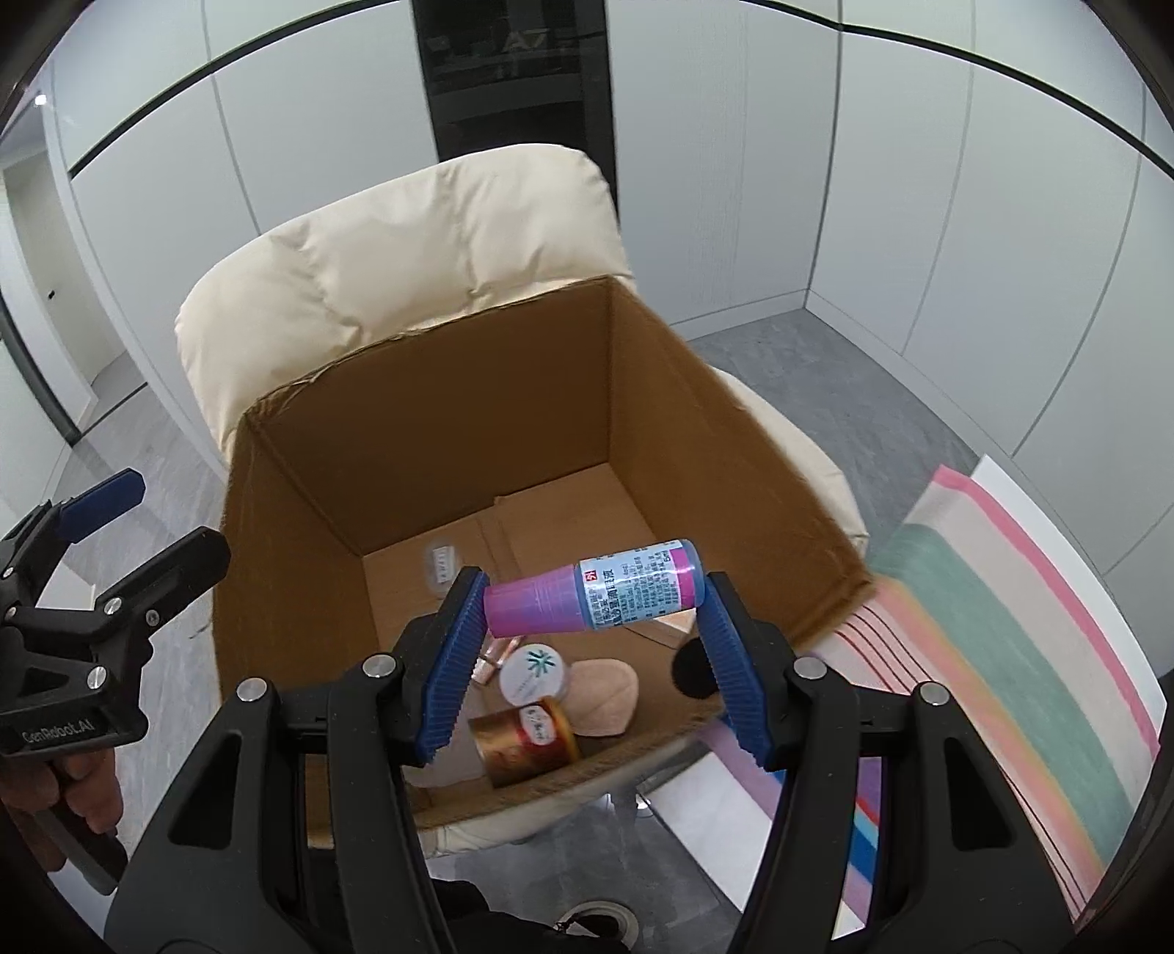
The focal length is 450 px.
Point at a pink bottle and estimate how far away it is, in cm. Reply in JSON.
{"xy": [637, 584], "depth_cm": 10.6}
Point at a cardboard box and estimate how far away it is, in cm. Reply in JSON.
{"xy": [536, 435], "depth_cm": 40.5}
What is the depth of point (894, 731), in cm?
5.6
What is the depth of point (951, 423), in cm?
101.1
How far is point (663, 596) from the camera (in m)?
0.106
